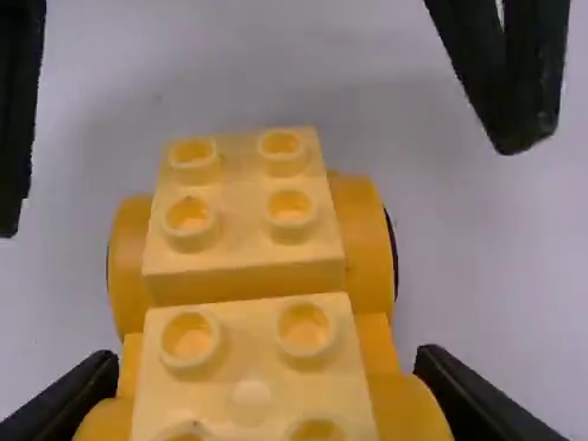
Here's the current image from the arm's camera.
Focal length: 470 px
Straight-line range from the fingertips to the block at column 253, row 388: 30mm.
